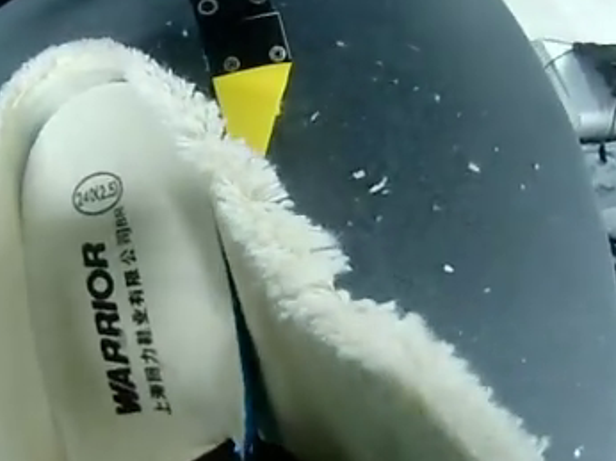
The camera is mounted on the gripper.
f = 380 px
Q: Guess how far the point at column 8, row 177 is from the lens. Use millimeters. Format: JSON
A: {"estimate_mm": 83}
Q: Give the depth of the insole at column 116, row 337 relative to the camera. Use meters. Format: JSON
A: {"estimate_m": 0.093}
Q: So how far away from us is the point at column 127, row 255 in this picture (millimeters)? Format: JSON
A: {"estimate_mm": 95}
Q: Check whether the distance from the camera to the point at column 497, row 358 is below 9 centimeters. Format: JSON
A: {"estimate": false}
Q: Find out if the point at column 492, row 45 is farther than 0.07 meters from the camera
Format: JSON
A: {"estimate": true}
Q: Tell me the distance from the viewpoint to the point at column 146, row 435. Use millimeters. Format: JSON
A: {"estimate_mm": 89}
